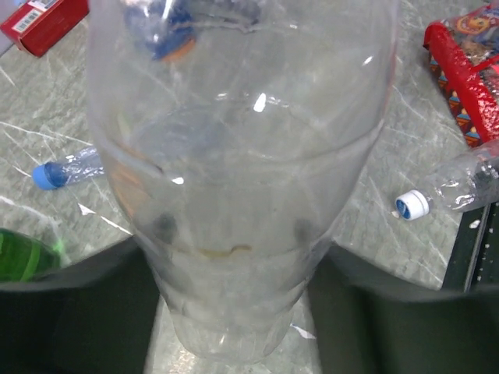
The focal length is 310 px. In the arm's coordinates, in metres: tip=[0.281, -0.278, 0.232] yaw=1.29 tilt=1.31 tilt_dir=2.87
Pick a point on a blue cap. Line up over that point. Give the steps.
Blue cap: at (39, 174)
Where the gripper would land: (249, 282)
Offset right in the image ≈ -0.255 m
Offset up in the image ≈ 0.117 m
Image right, in the arm's axes = (cos(yaw), sin(yaw)) = (cos(1.29), sin(1.29)) = (0.277, 0.961)
Image up, in the arm's axes = (-sin(yaw), cos(yaw)) = (-0.961, 0.277)
Move = offset right × image right + offset up × image up = -0.255 × (0.277, 0.961) + 0.117 × (-0.961, 0.277) = (-0.183, -0.213) m
New position = tip + move = (0.281, -0.278) + (-0.183, -0.213) = (0.098, -0.491) m
Length of the move = √((-0.183)² + (-0.213)²) = 0.281 m
Lined up before moving (within 0.02 m)? 0.281 ≥ 0.02, so no
